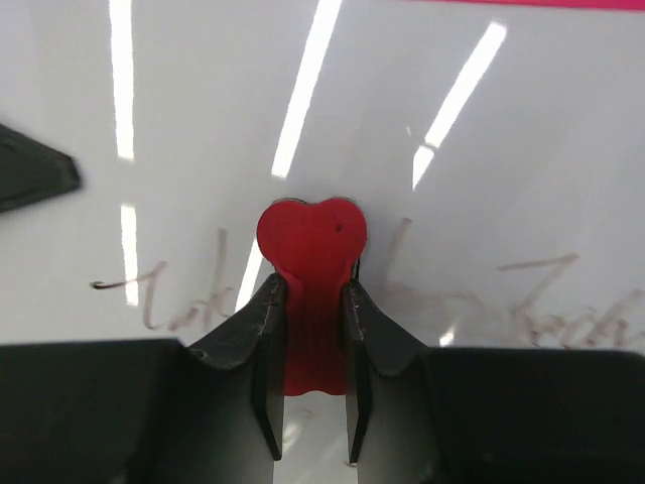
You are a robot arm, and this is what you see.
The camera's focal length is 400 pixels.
Identify the one closer to the camera: the surface at (367, 378) or the surface at (324, 301). Answer in a sentence.

For the surface at (367, 378) versus the surface at (324, 301), closer to the camera is the surface at (367, 378).

Identify the one closer to the camera: the surface at (330, 275) or the surface at (583, 459). Answer in a sentence.

For the surface at (330, 275) versus the surface at (583, 459), closer to the camera is the surface at (583, 459).

Identify the one closer to the camera: the surface at (222, 270) or the surface at (331, 52). Answer in a sentence.

For the surface at (222, 270) versus the surface at (331, 52), closer to the camera is the surface at (331, 52).

